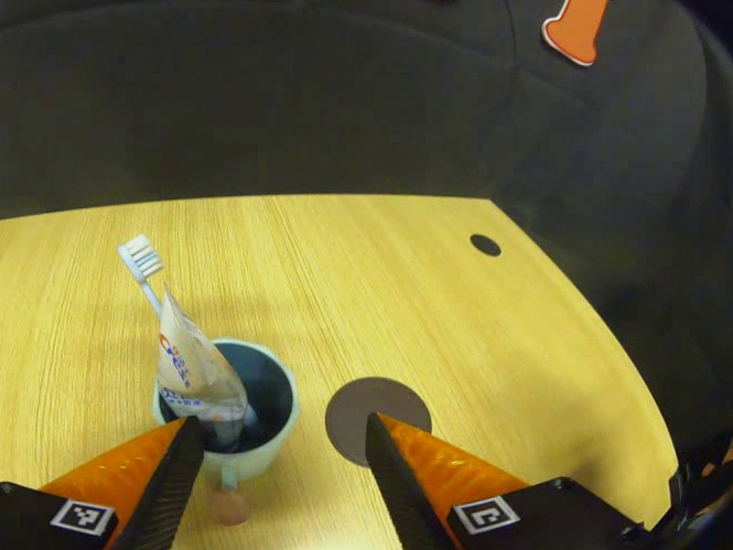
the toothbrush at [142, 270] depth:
14 centimetres.
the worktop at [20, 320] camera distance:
22 centimetres.
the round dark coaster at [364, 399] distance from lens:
28 centimetres.
